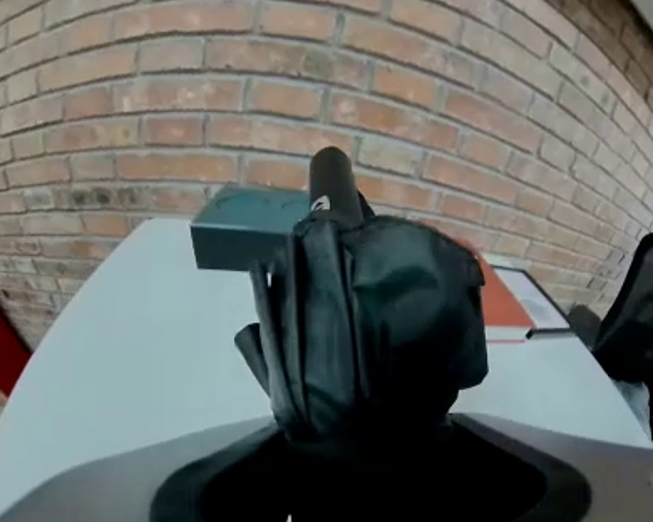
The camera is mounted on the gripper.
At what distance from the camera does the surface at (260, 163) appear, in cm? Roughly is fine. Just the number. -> 43
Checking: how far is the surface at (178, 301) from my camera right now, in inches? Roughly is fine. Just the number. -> 12
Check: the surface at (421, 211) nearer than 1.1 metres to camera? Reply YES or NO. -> YES.
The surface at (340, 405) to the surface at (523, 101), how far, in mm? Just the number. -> 580
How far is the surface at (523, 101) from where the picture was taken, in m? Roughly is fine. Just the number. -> 0.36
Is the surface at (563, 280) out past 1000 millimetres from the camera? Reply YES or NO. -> NO.
